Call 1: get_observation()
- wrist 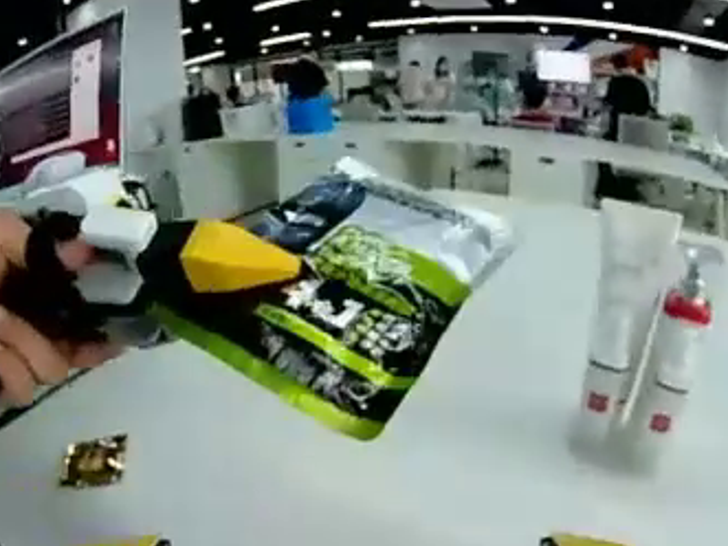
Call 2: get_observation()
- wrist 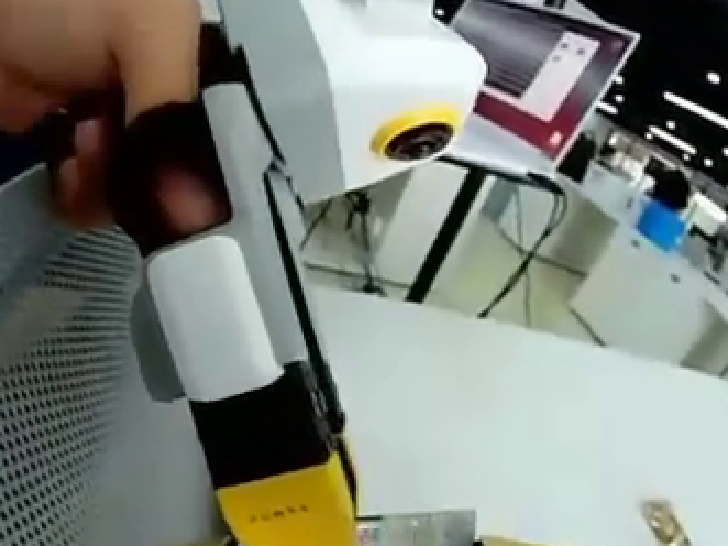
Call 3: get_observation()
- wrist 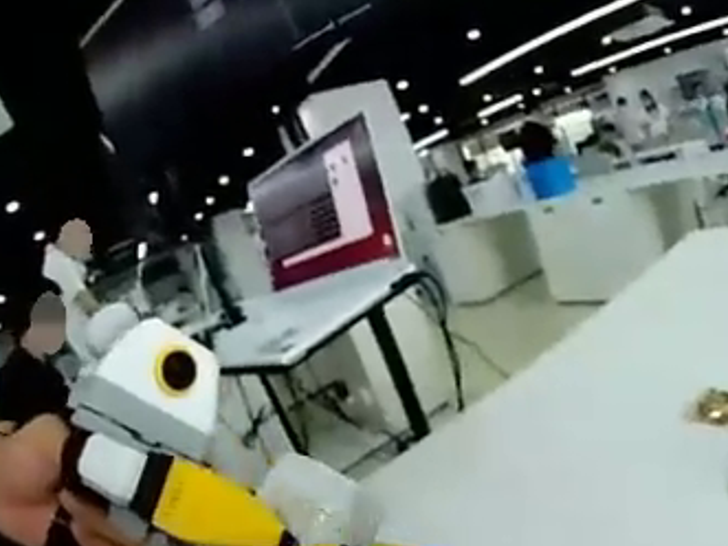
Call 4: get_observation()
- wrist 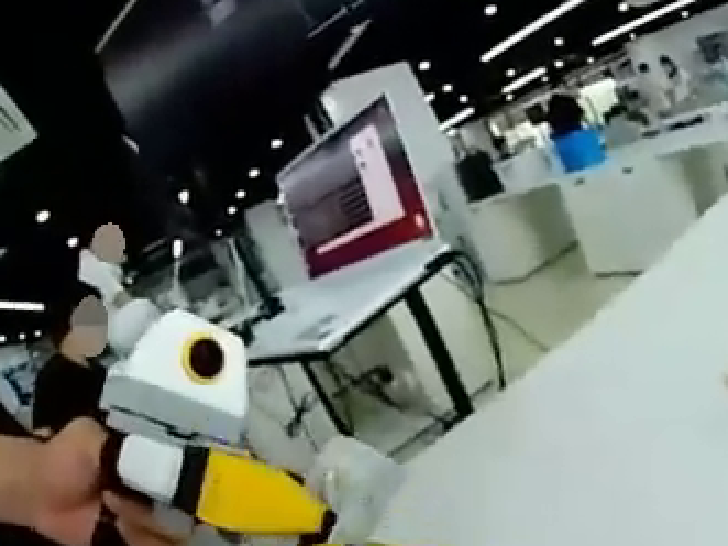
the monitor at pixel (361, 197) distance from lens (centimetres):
72
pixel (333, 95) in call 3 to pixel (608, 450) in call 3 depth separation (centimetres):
431
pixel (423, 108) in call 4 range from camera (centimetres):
471
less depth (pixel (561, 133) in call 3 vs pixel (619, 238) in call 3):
pixel (619, 238) in call 3
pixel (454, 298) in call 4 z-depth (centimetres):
221
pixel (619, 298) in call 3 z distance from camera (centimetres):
74
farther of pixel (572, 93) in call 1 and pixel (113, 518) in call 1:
pixel (572, 93) in call 1
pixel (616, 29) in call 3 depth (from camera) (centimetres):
476
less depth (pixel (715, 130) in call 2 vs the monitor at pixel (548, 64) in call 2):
monitor at pixel (548, 64) in call 2
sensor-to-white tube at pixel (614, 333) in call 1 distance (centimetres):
28
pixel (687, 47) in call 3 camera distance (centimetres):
422
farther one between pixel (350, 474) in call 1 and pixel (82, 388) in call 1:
pixel (82, 388) in call 1
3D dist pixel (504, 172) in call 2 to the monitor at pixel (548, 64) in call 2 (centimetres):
21
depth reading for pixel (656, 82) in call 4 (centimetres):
436
